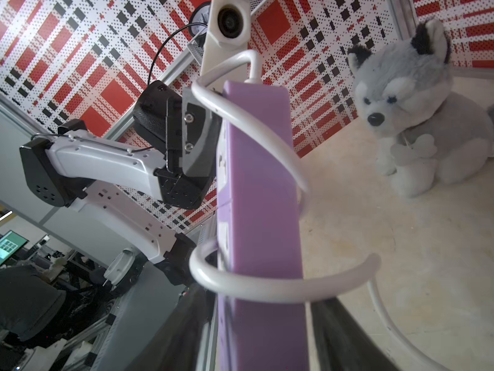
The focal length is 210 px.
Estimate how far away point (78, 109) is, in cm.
63.5
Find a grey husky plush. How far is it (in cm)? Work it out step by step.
Location: (433, 130)
Endpoints: (412, 38), (460, 181)
Size in pixels = √((460 - 412)² + (181 - 38)²) = 151 px
Physical size ≈ 21.3 cm
Distance from the camera = focal length · physical size / size in pixels = 210 · 21.3 / 151 = 29.6 cm
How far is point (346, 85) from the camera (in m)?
0.646
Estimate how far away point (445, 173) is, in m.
0.319
